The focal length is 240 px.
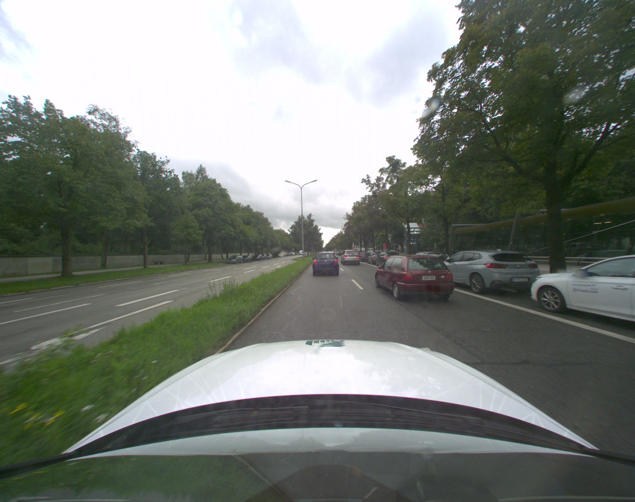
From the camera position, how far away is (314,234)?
5254cm

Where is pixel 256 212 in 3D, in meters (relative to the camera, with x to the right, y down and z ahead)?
(-19.94, -11.23, 72.59)

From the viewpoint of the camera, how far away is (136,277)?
19691mm

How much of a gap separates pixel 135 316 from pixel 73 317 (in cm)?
190

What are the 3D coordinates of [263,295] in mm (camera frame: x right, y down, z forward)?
(-1628, 1257, 6607)

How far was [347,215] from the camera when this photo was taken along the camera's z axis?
47098 mm

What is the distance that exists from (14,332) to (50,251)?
104ft

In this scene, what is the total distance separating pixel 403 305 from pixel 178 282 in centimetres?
1310

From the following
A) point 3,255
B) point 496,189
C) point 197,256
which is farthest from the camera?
point 197,256

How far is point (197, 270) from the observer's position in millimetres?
26346

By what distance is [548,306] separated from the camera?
5846 mm

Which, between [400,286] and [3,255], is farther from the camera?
[3,255]

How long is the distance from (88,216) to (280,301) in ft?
57.1

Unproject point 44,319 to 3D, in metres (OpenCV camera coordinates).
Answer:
(-7.21, 1.78, 6.19)

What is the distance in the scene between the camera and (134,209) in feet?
67.5

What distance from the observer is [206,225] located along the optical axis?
36883 mm

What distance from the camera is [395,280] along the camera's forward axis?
743 cm

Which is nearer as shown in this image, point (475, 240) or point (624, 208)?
point (624, 208)

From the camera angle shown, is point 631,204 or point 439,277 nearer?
point 439,277

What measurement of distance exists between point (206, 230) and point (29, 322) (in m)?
37.6

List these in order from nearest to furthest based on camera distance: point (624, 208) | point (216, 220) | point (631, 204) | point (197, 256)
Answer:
point (631, 204) < point (624, 208) < point (216, 220) < point (197, 256)

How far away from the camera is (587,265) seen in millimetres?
5113

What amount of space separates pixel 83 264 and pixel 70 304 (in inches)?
1180
